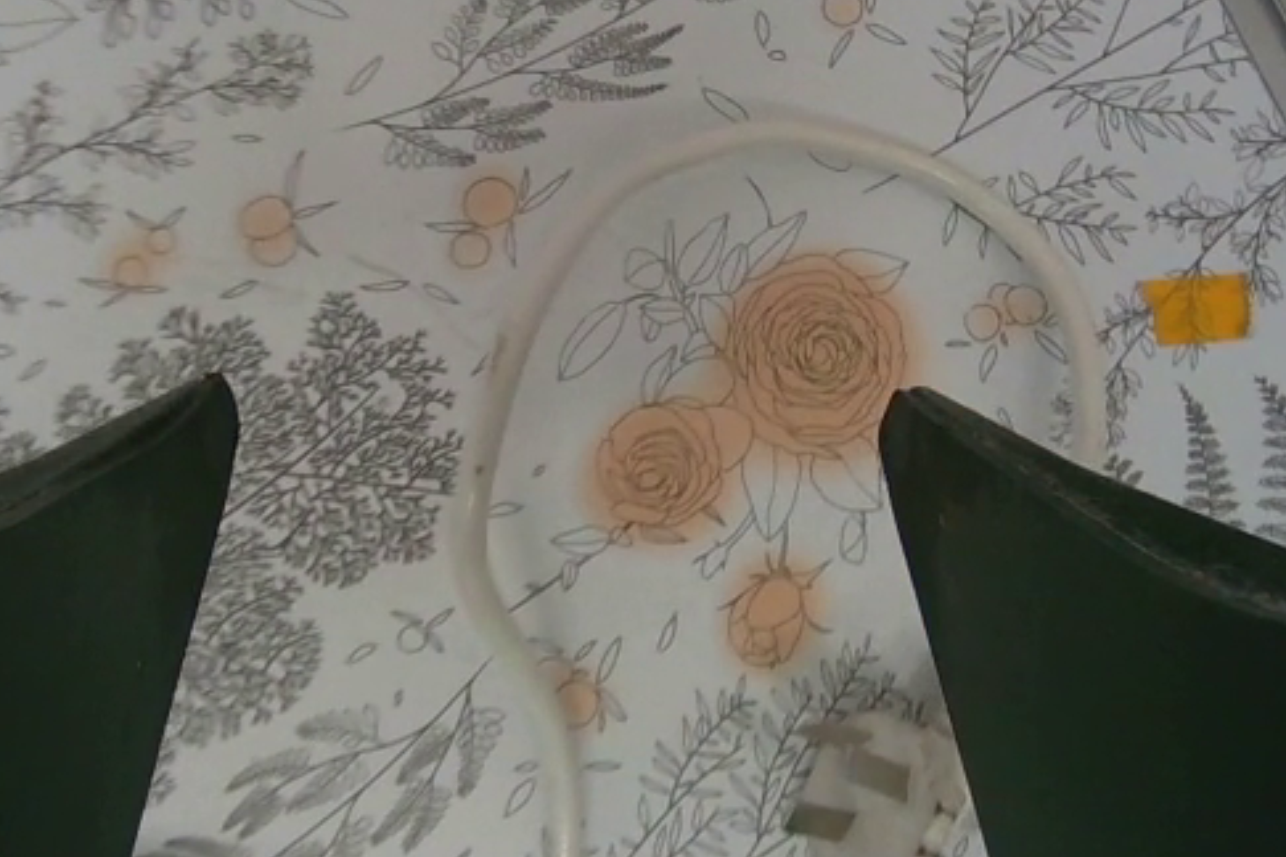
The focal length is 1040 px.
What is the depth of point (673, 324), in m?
0.225
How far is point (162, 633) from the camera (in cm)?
12.5
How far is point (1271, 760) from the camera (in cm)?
6.7
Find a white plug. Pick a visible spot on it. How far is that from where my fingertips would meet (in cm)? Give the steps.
Where the fingertips would meet: pixel (554, 410), depth ~ 14.9 cm
White plug: pixel (879, 810), depth ~ 21.6 cm
Forward = object depth - fingertip depth = 21.6 - 14.9 = 6.7 cm
Right of the fingertips ~ 6.7 cm
Down from the fingertips ~ 9.3 cm
Straight-line distance = sqrt(forward**2 + right**2 + down**2) = sqrt(6.7**2 + 6.7**2 + 9.3**2) = 13.3 cm
